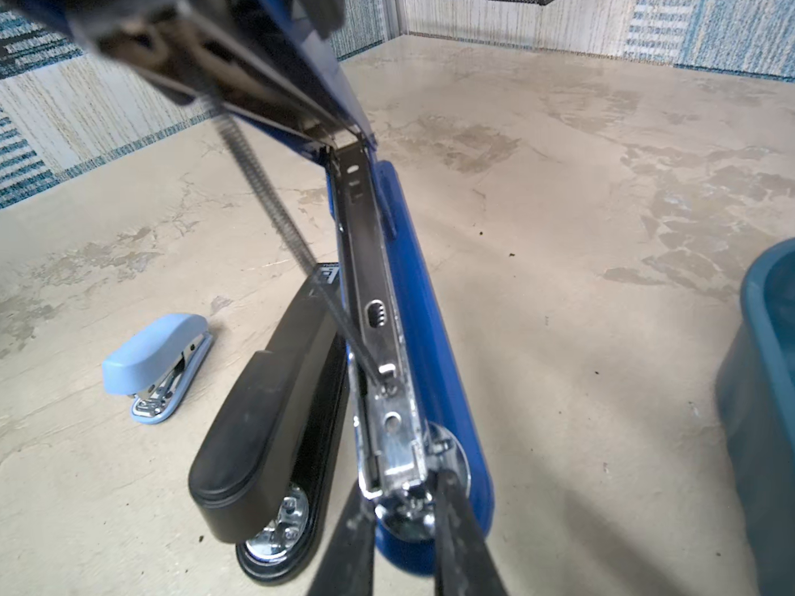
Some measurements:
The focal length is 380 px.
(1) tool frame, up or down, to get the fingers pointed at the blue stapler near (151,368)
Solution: Down.
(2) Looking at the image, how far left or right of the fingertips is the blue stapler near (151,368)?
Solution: 136 millimetres left.
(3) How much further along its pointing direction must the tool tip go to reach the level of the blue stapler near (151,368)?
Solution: 107 millimetres.
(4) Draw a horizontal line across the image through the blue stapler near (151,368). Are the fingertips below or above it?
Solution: Below.
